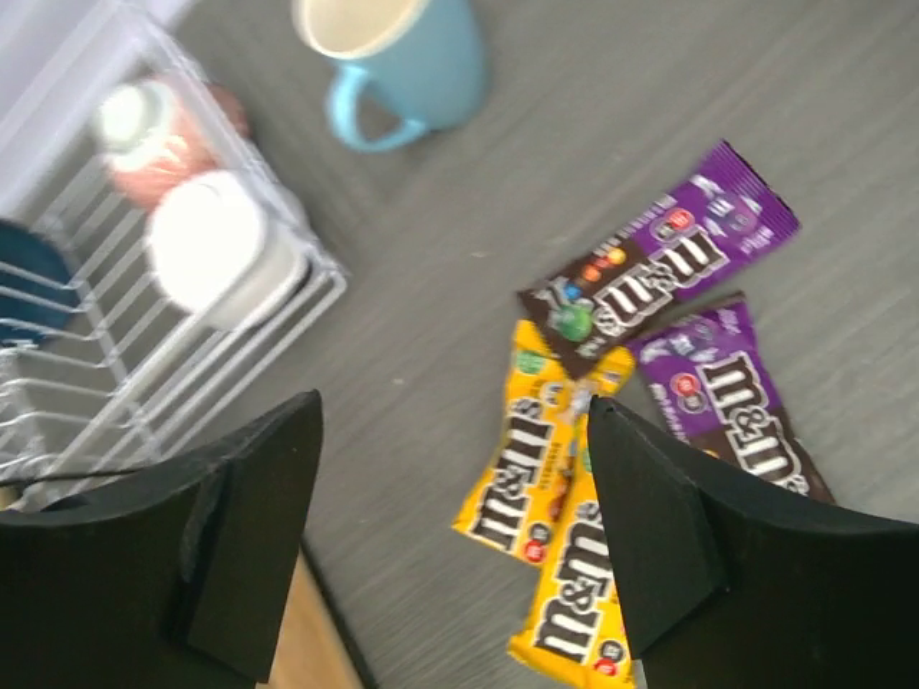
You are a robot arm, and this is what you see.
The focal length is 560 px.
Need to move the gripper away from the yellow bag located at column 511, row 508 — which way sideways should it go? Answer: Left.
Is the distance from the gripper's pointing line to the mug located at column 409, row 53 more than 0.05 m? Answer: No.
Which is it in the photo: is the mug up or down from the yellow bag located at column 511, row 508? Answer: Up.
